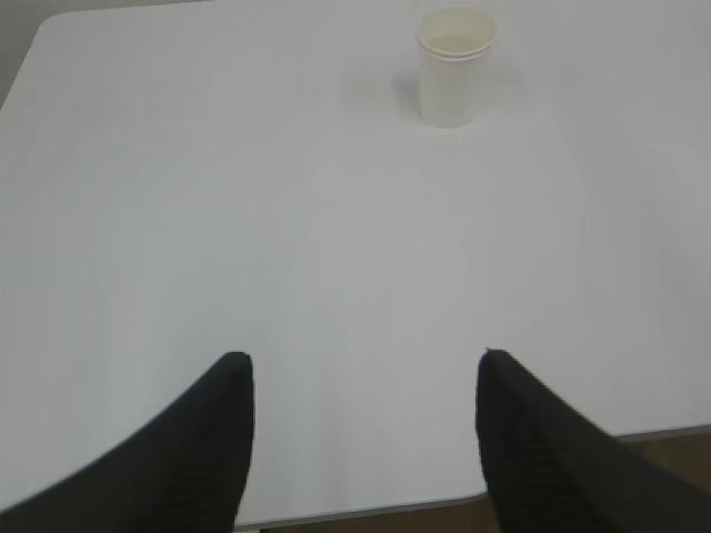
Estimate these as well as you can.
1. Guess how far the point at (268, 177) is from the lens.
49.3 centimetres
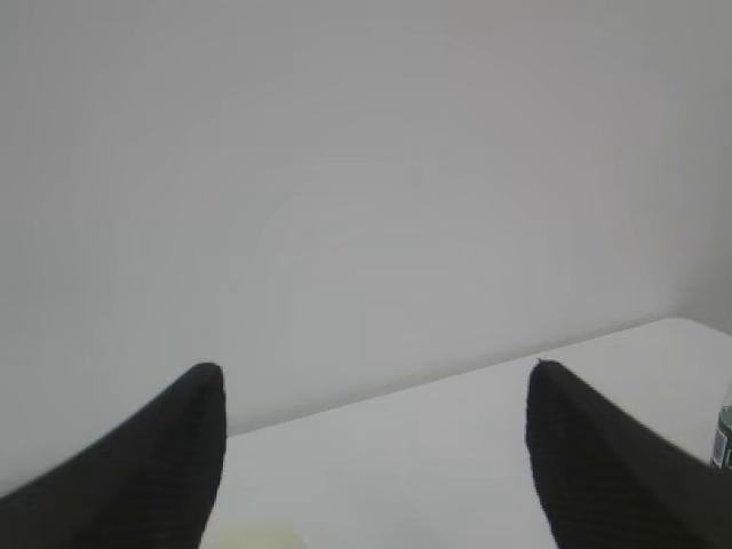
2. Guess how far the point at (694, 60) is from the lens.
69.8 centimetres
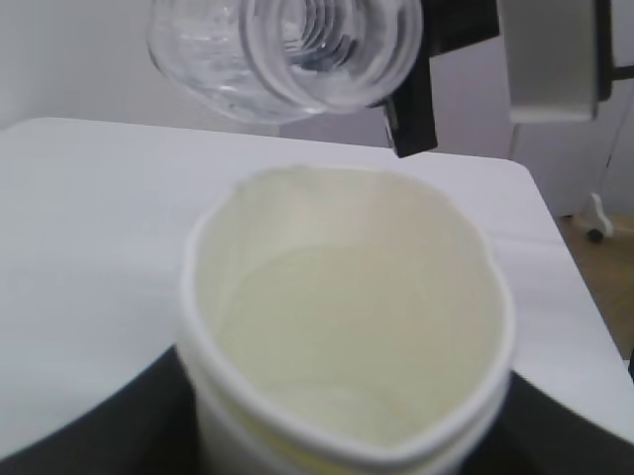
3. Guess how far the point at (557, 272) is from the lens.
35.3 centimetres
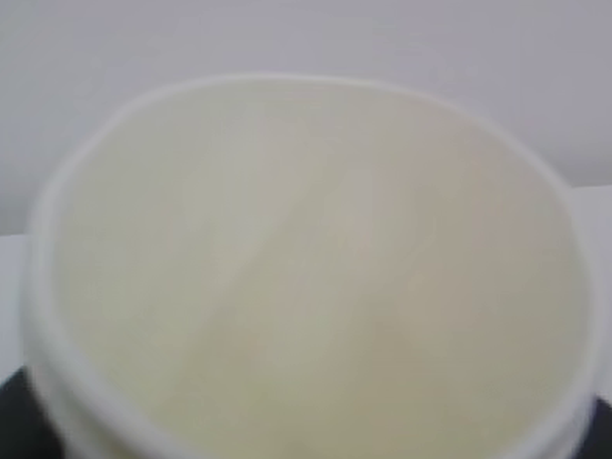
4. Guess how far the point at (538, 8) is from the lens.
27.8 centimetres
